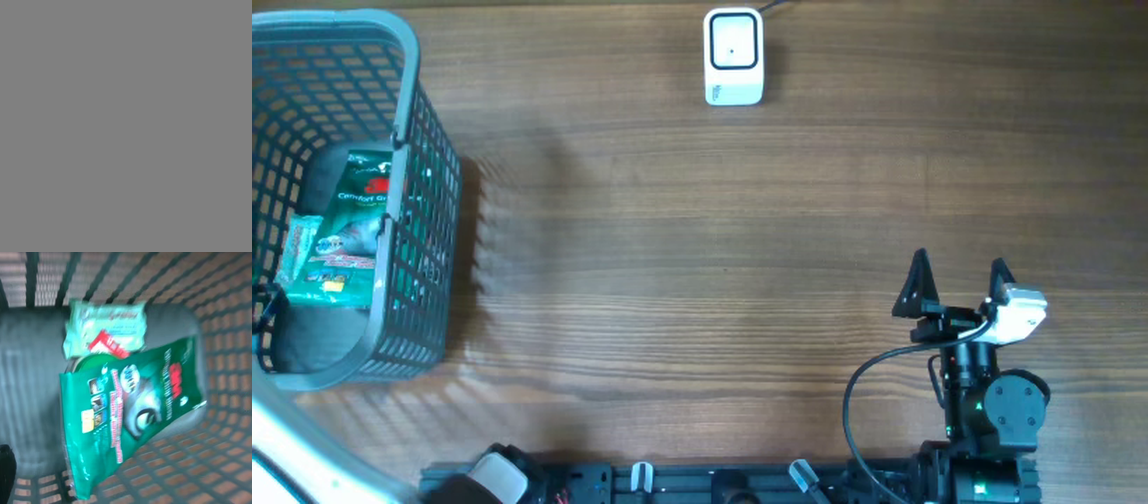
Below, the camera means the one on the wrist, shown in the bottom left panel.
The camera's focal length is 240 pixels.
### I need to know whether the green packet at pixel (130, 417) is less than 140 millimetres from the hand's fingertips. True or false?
false

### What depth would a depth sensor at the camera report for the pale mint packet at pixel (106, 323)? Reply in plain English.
The depth of the pale mint packet at pixel (106, 323) is 332 millimetres.

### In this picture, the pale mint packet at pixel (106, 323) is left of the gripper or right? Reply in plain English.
To reach the pale mint packet at pixel (106, 323), the hand has to go left.

